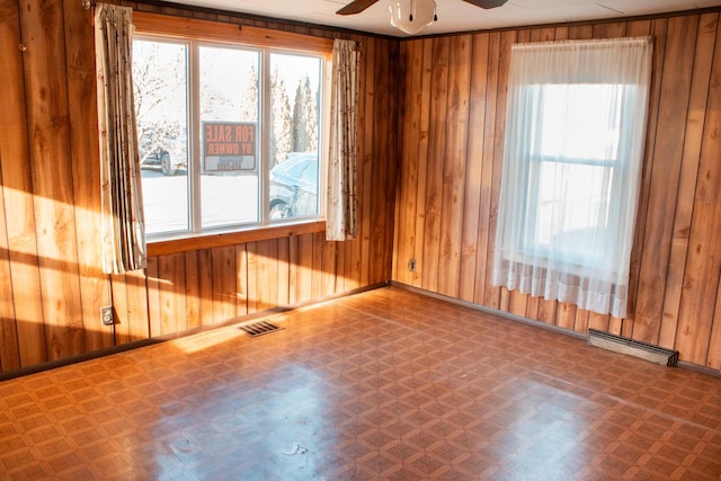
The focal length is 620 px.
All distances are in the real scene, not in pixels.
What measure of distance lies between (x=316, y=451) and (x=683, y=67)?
3.36m

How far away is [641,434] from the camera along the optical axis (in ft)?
11.2

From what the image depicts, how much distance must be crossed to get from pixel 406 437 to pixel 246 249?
219cm

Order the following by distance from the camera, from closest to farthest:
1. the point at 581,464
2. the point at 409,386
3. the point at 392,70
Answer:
the point at 581,464, the point at 409,386, the point at 392,70

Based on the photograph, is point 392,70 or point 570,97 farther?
point 392,70

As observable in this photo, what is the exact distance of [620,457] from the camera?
3.17 meters

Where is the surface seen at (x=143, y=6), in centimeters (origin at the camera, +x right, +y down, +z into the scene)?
(-141, -152, 401)

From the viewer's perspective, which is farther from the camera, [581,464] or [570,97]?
[570,97]

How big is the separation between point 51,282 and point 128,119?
113 centimetres

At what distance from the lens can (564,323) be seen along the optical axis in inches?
193

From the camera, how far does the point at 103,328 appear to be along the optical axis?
164 inches

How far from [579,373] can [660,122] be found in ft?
5.89

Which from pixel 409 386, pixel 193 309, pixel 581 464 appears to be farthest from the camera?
pixel 193 309

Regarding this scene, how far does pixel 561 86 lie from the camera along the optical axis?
4.55 meters

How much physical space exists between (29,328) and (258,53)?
2540mm

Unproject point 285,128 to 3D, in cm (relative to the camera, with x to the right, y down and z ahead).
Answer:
(-61, -92, 506)

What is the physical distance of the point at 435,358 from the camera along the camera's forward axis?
4.37m

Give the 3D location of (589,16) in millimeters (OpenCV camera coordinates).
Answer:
(1597, -1562, 4297)

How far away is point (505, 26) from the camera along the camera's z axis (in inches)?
192

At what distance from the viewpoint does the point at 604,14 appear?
4.19 metres

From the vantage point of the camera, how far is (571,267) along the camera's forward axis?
469 centimetres

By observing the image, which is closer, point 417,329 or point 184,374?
point 184,374

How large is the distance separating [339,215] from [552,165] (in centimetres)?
180
